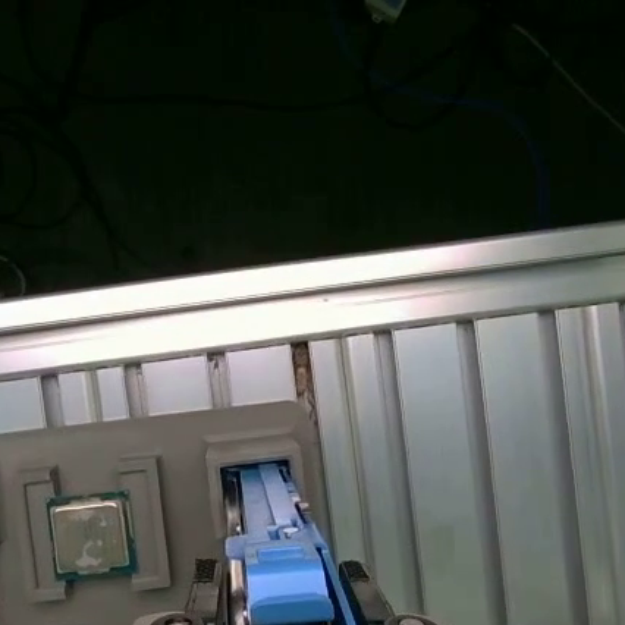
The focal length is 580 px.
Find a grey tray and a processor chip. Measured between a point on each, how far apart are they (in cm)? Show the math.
Grey tray: at (173, 442), depth: about 26.7 cm
Processor chip: at (87, 533), depth: about 25.4 cm
Gap in the image plane: about 5.3 cm
Depth gap = 26.7 - 25.4 = 1.3 cm
Distance = sqrt(gap in the image plane^2 + depth gap^2) = sqrt(5.3^2 + 1.3^2) = 5.5 cm
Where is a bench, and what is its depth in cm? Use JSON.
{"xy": [480, 412], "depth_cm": 27.9}
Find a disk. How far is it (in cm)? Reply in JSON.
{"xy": [273, 506], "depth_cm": 18.5}
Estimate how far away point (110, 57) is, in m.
1.091
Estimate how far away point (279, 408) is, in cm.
26.9
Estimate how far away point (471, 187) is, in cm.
111.3
